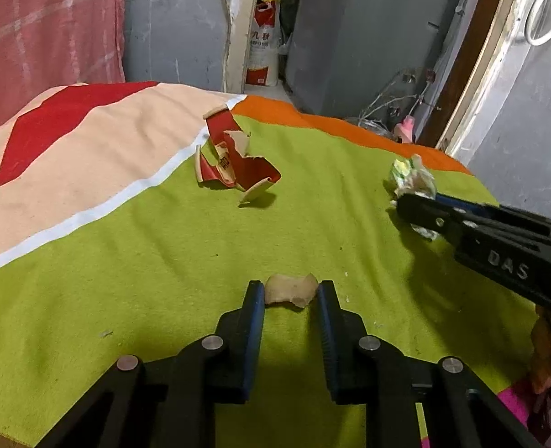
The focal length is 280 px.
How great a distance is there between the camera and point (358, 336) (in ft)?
0.272

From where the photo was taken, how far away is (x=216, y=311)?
112 mm

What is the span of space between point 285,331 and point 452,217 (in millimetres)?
106

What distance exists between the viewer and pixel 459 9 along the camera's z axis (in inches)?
24.94

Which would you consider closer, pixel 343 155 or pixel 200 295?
pixel 200 295

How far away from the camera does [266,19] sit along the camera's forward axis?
1.130 m

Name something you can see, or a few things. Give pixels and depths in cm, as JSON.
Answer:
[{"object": "torn red-and-white paper cup", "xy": [236, 167], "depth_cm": 15.8}, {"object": "grey machine", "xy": [372, 70], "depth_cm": 90.6}, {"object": "small tan scrap", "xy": [290, 287], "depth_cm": 12.8}]

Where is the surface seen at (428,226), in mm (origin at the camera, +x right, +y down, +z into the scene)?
(97, 2, 159)

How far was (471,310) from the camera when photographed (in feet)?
0.470

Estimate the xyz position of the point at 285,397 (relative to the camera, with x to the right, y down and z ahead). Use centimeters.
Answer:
(0.3, 6.8, 9.5)

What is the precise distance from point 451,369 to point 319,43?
3.812 feet

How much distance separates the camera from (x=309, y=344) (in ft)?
0.375

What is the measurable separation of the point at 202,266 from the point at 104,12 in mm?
408

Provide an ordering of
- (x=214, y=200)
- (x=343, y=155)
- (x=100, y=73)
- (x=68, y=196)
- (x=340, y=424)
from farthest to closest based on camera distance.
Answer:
1. (x=100, y=73)
2. (x=343, y=155)
3. (x=214, y=200)
4. (x=68, y=196)
5. (x=340, y=424)

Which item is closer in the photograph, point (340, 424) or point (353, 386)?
point (353, 386)

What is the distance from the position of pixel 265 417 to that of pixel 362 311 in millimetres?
71

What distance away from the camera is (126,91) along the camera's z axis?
0.188 meters

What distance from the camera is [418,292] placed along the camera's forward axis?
146 millimetres
